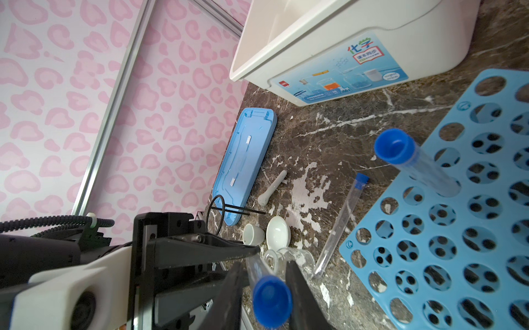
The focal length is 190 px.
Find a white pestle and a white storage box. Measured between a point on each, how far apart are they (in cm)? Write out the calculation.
White pestle: pixel (263, 197), depth ≈ 42.3 cm
White storage box: pixel (326, 49), depth ≈ 22.5 cm
Offset in the image plane ≈ 21.5 cm
Depth offset = 42.3 - 22.5 = 19.8 cm
Total distance = √(offset in the image plane² + depth offset²) = √(21.5² + 19.8²) = 29.2 cm
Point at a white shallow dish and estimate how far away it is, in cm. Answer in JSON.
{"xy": [278, 229], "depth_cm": 35.7}
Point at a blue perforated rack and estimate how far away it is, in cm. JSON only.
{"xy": [445, 250], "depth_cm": 14.4}
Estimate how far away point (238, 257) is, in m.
0.151
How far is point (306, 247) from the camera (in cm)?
31.6
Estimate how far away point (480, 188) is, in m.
0.137
